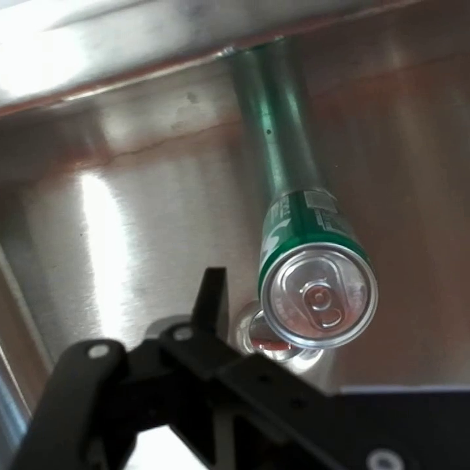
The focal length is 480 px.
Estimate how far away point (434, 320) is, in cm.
32.1
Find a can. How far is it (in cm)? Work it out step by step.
Position in the image: (318, 284)
Edges: (259, 289), (364, 251)
Apparent span = √((364 - 259)² + (289 - 251)²) = 112 px
True span ≈ 5.1 cm
Depth = focal length · true span / apparent span = 480 · 5.1 / 112 = 21.9 cm
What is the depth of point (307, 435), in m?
0.076
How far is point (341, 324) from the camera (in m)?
0.222
